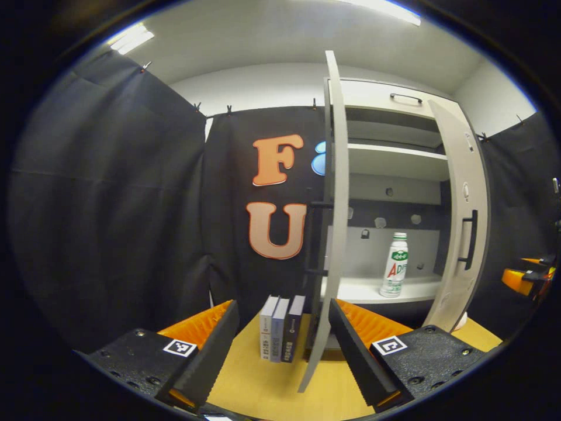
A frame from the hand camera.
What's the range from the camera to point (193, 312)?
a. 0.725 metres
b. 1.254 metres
a
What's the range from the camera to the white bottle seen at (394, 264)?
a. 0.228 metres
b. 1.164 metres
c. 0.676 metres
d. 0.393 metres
d
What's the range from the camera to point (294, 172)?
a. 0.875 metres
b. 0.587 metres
a
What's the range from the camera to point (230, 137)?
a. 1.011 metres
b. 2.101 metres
a
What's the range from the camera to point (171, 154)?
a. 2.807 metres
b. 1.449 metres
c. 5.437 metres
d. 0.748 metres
d
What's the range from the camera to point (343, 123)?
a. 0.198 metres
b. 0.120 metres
a
